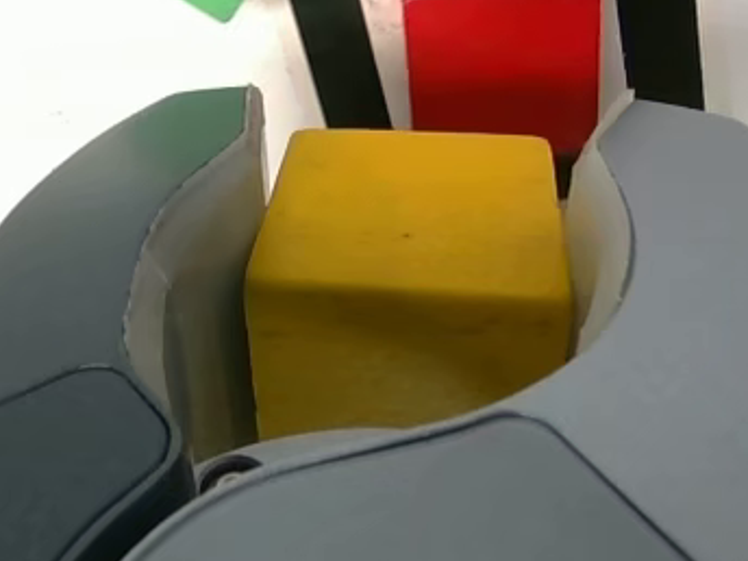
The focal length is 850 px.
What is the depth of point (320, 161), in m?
0.127
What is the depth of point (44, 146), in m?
0.257
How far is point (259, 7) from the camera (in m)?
0.225
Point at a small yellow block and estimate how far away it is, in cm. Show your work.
Pixel: (407, 281)
Edges: (246, 288), (564, 259)
Span in the image = √((564 − 246)² + (288 − 259)²) = 319 px
Physical span ≈ 4.0 cm
Distance = focal length × physical span / span in the image = 850 × 4.0 / 319 = 10.7 cm
